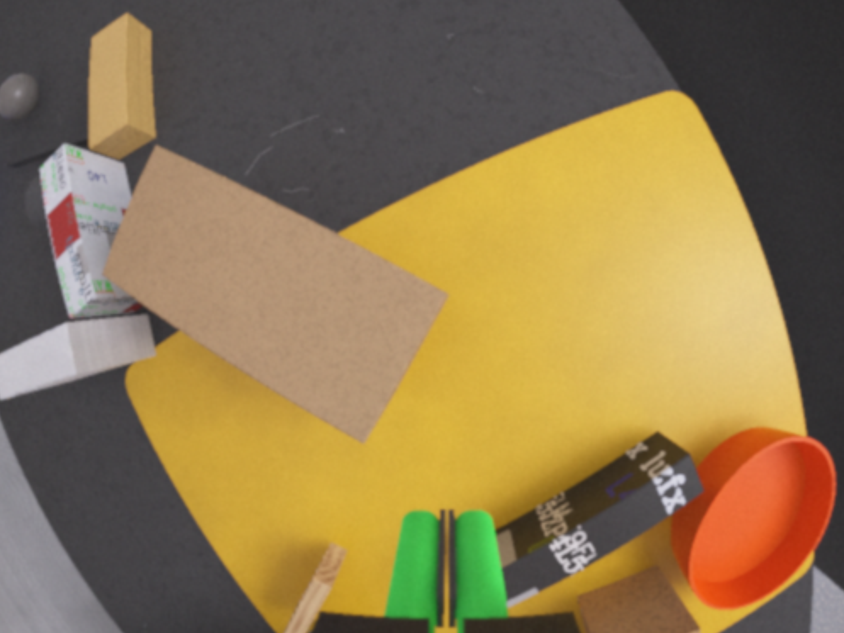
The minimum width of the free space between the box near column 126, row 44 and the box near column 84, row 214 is 0.005 metres.
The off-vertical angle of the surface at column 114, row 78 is 90 deg.
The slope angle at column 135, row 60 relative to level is 89 deg.
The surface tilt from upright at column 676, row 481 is 90 deg.
